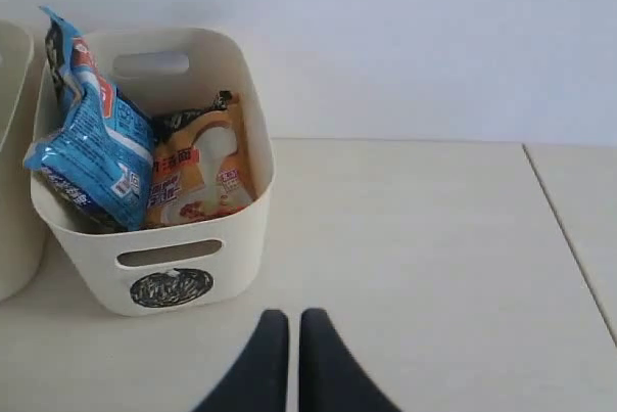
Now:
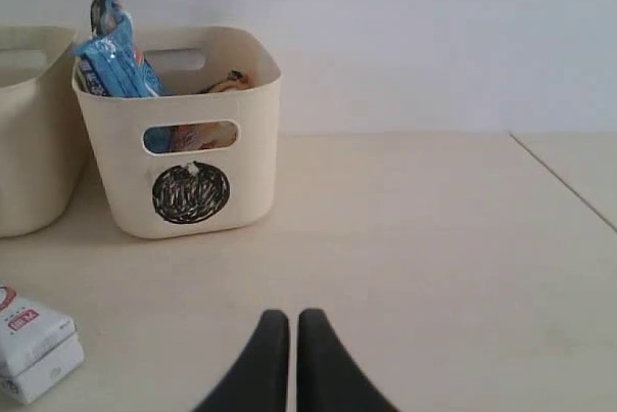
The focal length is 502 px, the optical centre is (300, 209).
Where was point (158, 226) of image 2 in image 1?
[139, 309]
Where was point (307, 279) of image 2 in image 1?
hidden
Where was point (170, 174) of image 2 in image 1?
[148, 278]
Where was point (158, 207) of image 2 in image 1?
[137, 299]
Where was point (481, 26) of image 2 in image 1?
[515, 45]
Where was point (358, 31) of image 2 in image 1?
[369, 43]
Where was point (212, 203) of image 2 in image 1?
[195, 291]
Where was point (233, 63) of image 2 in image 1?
[221, 80]
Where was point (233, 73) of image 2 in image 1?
[221, 95]
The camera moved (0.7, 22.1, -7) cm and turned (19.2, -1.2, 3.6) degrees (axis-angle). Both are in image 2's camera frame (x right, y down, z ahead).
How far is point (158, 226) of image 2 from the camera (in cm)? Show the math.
Same point in image 1: (139, 309)
Lens distortion: small
Corrected for the turn = (139, 309) rotated by (-19.2, 1.2, -3.6) degrees = (142, 514)
Shift in y = 514 − 226 = 288 px
Pixels from centre = 514 − 209 = 305 px
Depth = (focal length × move down − pixels from centre × move ahead) / shift = (502 × 22.1 − 305 × (-7)) / 288 = (11094.2 − (-2135)) / 288 = 13229.2 / 288 = 45.9 cm
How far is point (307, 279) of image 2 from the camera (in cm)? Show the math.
Same point in image 1: hidden, so can't triangulate
Depth ≈ 43.1 cm
